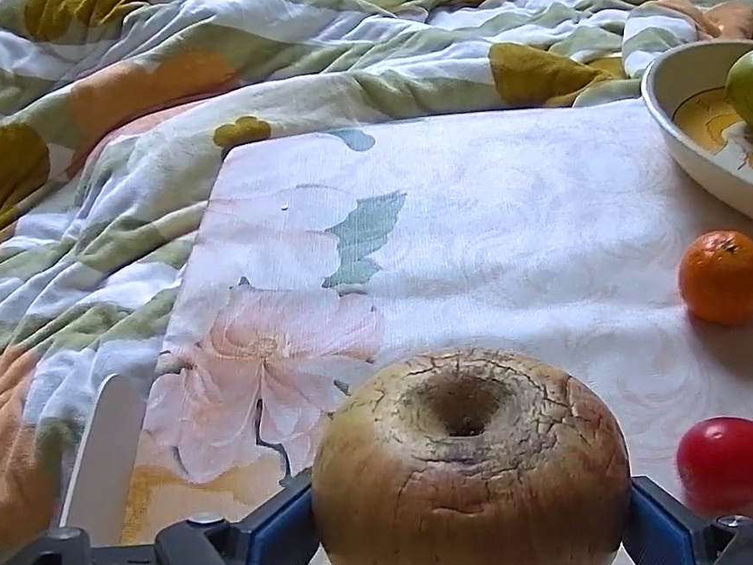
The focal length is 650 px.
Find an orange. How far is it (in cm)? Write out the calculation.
Pixel: (725, 271)
Edge pixels: (724, 230), (724, 324)
Span in the image = 324 − 230 = 94 px
Actual span ≈ 3.5 cm
Distance = focal length × actual span / span in the image = 650 × 3.5 / 94 = 24.2 cm
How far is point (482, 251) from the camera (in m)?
0.278
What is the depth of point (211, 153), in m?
0.635
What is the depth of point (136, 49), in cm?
74.7
